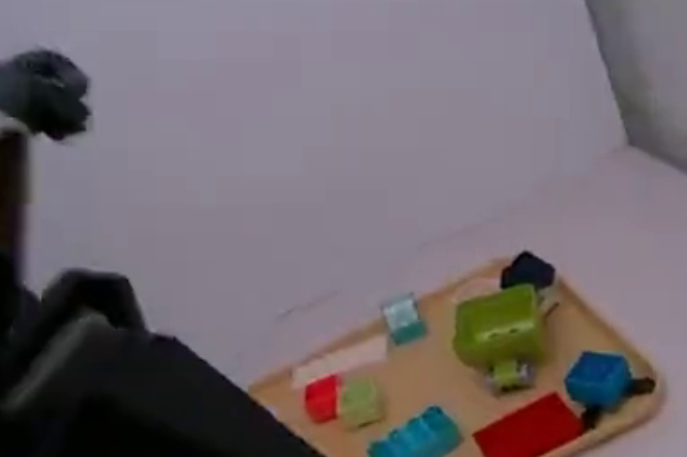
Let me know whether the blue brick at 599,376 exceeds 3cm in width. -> yes
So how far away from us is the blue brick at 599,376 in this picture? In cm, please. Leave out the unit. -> 46.3
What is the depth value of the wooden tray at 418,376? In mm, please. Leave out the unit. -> 595
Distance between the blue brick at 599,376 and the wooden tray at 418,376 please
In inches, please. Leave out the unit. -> 6.9
